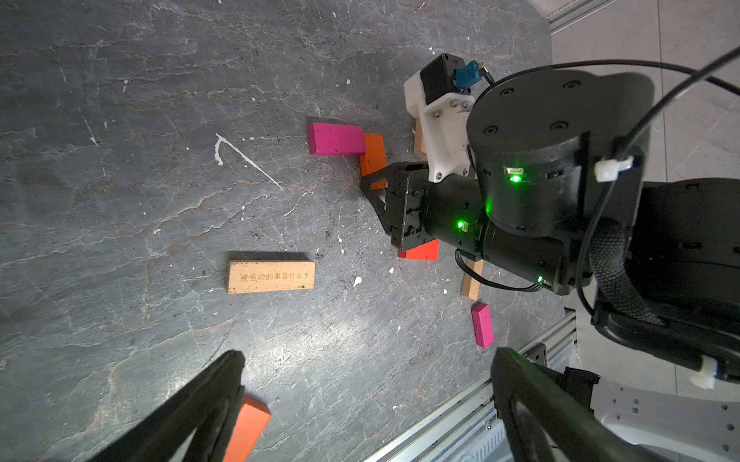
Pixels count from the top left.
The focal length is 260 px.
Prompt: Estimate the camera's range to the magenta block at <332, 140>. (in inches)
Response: It's about 10.6 inches away.

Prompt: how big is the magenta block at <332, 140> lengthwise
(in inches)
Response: Approximately 2.5 inches.

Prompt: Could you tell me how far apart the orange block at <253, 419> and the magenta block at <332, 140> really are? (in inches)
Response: Close to 9.8 inches.

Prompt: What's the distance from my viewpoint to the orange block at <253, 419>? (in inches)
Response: Its depth is about 8.6 inches.

